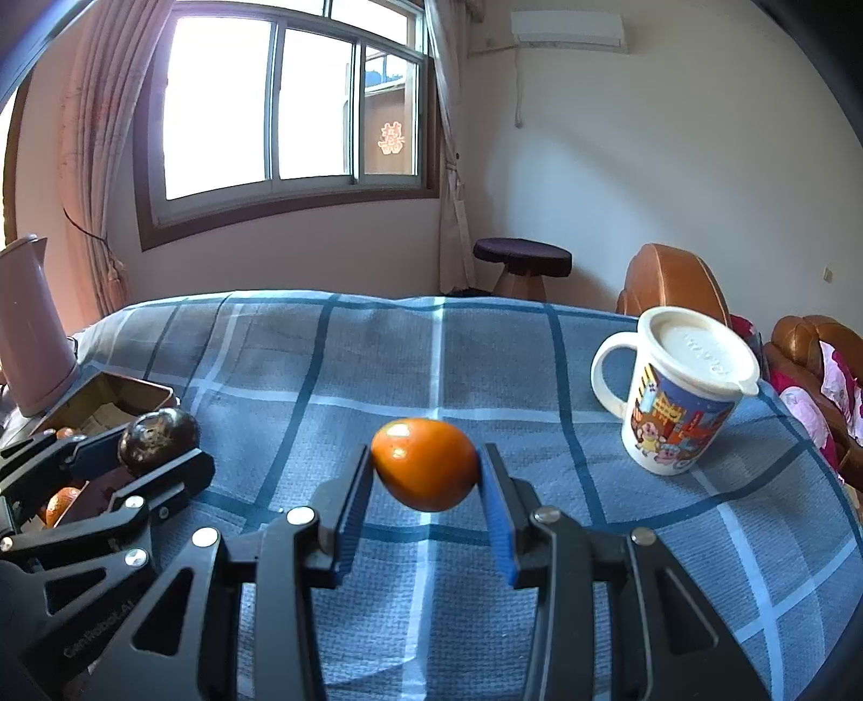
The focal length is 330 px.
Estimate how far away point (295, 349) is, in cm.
28.1
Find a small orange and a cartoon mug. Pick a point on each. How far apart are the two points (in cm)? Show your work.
Small orange: at (426, 463), depth ≈ 10.5 cm
Cartoon mug: at (696, 368), depth ≈ 14.8 cm
Offset across the image ≈ 16.7 cm
Depth offset = 14.8 − 10.5 = 4.3 cm
Distance = √(offset across the image² + depth offset²) = √(16.7² + 4.3²) = 17.2 cm
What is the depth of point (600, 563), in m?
0.062
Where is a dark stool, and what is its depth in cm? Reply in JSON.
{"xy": [526, 259], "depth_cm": 173.9}
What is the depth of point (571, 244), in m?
2.032
